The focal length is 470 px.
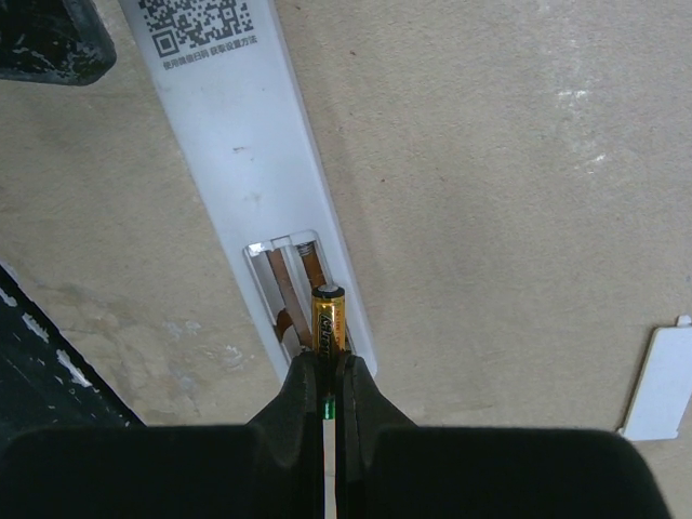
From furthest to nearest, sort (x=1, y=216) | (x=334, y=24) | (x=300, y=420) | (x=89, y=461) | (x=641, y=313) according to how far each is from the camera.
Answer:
(x=641, y=313)
(x=1, y=216)
(x=334, y=24)
(x=300, y=420)
(x=89, y=461)

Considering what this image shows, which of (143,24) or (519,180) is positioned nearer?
(143,24)

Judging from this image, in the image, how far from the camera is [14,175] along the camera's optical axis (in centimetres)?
14.9

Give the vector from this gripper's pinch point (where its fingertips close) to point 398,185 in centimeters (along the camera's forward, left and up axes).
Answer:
(0.9, -2.2, 5.3)

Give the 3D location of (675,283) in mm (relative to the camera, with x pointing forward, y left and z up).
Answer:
(178, -125, -9)

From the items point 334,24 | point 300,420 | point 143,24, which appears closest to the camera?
point 300,420

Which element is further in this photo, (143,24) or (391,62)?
(391,62)

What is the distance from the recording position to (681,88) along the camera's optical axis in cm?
14.7

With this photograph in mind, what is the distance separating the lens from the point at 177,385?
0.190m

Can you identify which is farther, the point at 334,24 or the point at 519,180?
the point at 519,180

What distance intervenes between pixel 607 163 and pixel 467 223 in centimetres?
4.9

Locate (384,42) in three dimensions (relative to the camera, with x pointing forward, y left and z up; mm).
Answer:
(137, -11, 63)

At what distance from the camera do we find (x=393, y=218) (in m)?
0.162

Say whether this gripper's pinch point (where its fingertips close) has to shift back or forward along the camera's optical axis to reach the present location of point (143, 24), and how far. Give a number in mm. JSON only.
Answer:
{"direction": "back", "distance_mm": 34}

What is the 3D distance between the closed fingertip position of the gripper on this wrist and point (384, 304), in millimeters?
36

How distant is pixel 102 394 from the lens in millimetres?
188

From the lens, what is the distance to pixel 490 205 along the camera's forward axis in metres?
0.161

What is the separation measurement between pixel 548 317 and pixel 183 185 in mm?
143

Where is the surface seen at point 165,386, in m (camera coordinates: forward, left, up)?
(0.190, 0.074, -0.052)

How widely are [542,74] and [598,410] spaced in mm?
147

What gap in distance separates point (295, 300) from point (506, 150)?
84mm

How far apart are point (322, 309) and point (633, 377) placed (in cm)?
14.6

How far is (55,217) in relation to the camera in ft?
0.513

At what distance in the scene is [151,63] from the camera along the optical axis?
0.385 ft

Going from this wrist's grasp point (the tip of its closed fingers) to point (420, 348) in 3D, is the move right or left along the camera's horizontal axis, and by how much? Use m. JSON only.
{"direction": "right", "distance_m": 0.034}

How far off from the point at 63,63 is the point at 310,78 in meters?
0.070

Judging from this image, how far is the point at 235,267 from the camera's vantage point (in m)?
0.144
